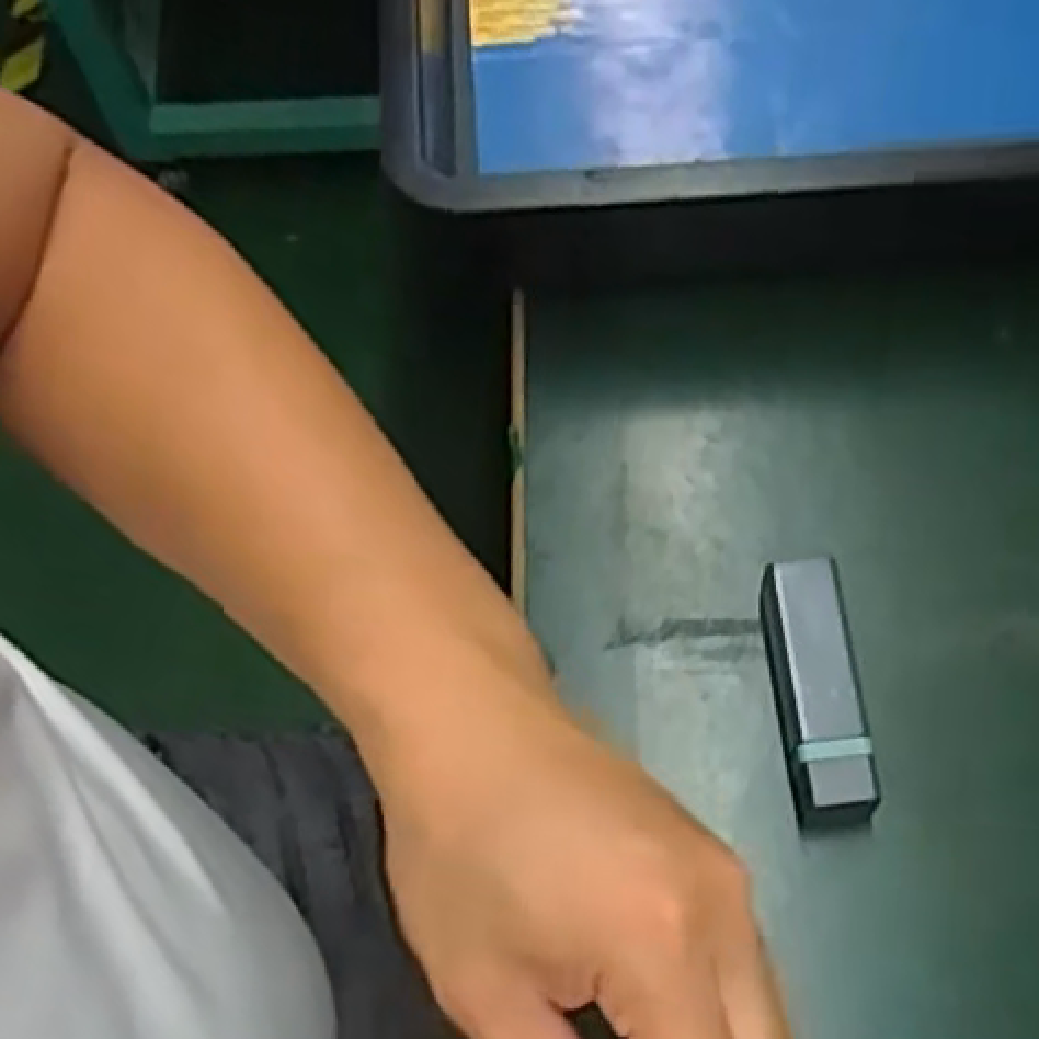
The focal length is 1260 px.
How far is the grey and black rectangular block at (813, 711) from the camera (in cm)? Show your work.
Edges: (791, 559), (844, 830)
Actual span ~ 9.7 cm
Span in pixels = sqrt((844 - 791)**2 + (830 - 559)**2) = 276 px
Distance = focal length * actual span / span in pixels = 1260 * 9.7 / 276 = 44.3 cm
